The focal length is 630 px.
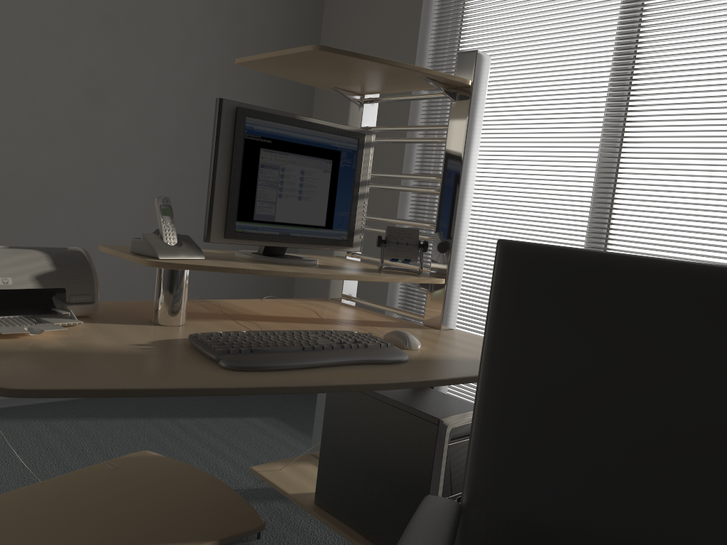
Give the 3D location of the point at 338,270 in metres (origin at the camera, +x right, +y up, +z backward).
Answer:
(-0.07, 0.00, -1.75)

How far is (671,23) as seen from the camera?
7.71ft

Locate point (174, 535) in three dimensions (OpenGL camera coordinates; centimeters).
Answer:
(-43, -60, -144)

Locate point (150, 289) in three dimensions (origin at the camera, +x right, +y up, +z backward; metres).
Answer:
(-1.10, -0.09, -3.25)

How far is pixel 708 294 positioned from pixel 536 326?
0.22 metres

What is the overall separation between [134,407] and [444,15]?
2489 mm

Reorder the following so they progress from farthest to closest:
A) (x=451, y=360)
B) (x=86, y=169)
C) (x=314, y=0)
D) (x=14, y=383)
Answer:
(x=314, y=0) → (x=86, y=169) → (x=451, y=360) → (x=14, y=383)

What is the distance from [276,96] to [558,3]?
158 centimetres

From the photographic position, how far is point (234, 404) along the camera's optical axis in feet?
10.6

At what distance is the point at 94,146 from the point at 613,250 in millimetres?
2347

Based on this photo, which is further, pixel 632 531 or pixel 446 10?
pixel 446 10

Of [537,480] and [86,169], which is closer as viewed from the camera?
[537,480]

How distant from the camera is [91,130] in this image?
293cm

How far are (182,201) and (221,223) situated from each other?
1.73 meters

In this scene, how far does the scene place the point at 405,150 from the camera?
3214mm

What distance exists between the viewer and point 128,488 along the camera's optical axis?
163 cm

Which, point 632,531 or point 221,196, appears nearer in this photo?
point 632,531

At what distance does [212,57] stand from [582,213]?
202 cm

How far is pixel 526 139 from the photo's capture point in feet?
9.53

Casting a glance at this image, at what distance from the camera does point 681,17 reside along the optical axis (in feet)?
7.63

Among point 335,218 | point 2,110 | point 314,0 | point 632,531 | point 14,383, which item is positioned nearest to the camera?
point 632,531

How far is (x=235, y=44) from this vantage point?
11.0ft

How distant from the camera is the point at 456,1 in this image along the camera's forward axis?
3.06 metres
